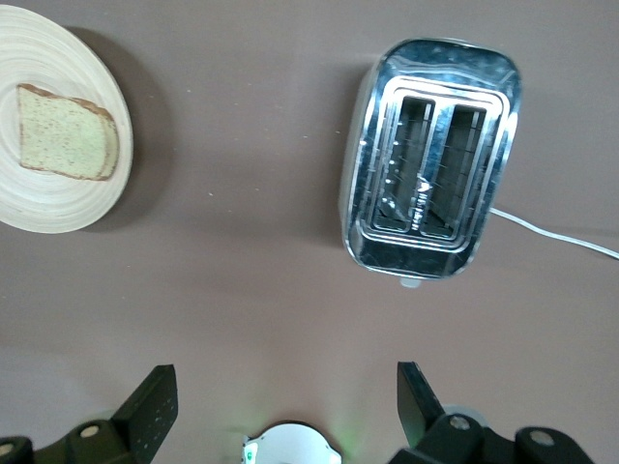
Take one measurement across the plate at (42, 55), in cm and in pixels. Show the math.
True span ≈ 28.5 cm
Endpoints: (66, 30), (66, 231)
Span in the image = 231 − 30 = 201 px
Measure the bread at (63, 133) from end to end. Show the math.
True span ≈ 15.0 cm
Endpoints: (20, 124), (118, 145)
Span in the image = √((118 − 20)² + (145 − 124)²) = 100 px
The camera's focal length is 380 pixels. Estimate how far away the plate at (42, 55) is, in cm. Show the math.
Distance from the camera = focal length × true span / span in the image = 380 × 28.5 / 201 = 53.9 cm
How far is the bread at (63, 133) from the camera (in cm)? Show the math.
Distance from the camera = focal length × true span / span in the image = 380 × 15.0 / 100 = 57.0 cm
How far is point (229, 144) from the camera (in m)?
0.562
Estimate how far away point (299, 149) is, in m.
0.562
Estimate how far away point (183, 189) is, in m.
0.585
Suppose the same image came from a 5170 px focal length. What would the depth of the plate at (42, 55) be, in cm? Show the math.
Distance from the camera = focal length × true span / span in the image = 5170 × 28.5 / 201 = 733.1 cm
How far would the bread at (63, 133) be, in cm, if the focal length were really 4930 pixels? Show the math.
Distance from the camera = focal length × true span / span in the image = 4930 × 15.0 / 100 = 739.5 cm
